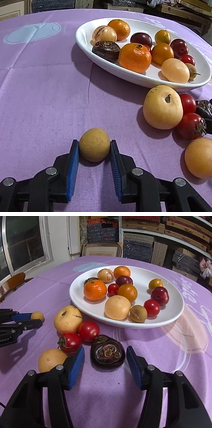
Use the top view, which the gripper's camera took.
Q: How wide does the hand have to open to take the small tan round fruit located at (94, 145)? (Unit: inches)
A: 1.0
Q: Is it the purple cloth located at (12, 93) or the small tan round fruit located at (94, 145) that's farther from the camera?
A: purple cloth
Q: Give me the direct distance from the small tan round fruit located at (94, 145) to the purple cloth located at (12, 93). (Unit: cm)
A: 13.5
